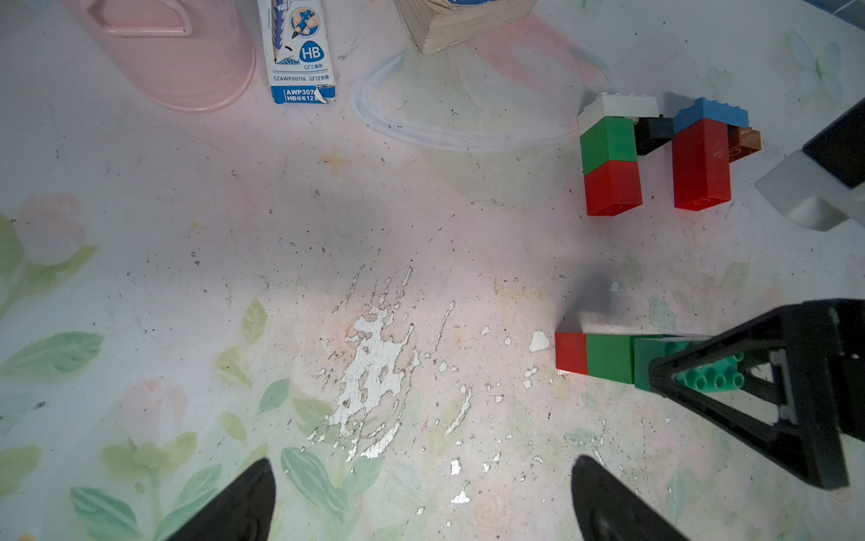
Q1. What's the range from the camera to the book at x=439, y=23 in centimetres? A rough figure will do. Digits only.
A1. 24

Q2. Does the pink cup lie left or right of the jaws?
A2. left

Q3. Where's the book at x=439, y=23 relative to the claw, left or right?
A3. right

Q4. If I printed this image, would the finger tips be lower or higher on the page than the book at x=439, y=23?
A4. lower

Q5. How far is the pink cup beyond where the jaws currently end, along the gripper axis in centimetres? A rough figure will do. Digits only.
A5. 16

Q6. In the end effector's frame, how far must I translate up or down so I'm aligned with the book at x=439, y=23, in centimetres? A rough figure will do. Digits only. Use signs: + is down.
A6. -16

